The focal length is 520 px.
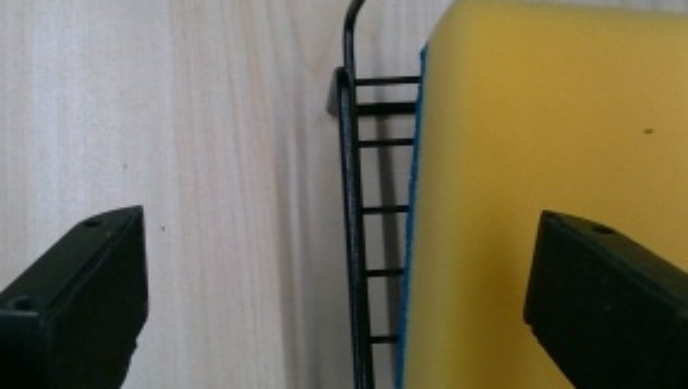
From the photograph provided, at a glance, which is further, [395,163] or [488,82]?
[395,163]

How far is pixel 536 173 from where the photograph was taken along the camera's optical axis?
0.115 meters

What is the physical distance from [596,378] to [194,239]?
5.04 inches

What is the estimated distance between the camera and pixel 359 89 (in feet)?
0.595

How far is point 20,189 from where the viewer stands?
0.164 m

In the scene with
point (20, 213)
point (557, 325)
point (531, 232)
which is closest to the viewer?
point (557, 325)

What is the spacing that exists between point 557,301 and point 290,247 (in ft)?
0.342

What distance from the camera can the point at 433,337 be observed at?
0.115m

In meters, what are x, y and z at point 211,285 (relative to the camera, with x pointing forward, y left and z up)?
(0.171, 0.045, -0.031)

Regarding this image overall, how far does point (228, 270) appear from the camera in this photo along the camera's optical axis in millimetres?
172

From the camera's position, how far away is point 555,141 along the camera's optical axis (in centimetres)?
11.5

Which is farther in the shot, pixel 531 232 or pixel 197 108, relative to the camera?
pixel 197 108

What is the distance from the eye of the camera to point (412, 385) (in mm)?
119

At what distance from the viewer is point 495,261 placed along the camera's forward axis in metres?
0.113

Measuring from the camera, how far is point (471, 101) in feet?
0.377

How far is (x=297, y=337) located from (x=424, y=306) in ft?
0.225

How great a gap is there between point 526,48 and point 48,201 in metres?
0.151

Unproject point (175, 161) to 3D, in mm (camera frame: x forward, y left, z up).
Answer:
(172, 57, 11)

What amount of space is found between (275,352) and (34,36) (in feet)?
0.447

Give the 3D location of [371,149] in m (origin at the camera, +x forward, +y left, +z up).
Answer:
(0.181, -0.009, 0.016)

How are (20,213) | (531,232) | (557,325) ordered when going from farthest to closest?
(20,213) → (531,232) → (557,325)

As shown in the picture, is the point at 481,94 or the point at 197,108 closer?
the point at 481,94
